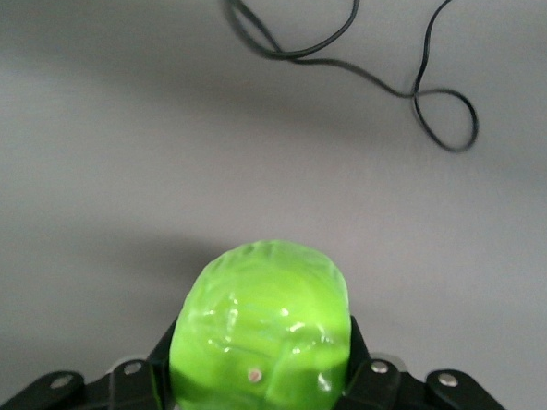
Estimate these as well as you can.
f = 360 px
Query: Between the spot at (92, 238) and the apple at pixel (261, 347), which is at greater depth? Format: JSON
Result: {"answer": "spot at (92, 238)"}
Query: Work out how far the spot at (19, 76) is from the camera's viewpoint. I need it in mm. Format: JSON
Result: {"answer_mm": 355}
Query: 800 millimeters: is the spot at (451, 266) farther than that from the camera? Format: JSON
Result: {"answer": false}
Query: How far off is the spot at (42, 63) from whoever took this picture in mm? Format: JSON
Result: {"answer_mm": 354}
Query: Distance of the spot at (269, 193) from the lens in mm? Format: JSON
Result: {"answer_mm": 351}
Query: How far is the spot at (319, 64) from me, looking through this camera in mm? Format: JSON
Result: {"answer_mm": 346}
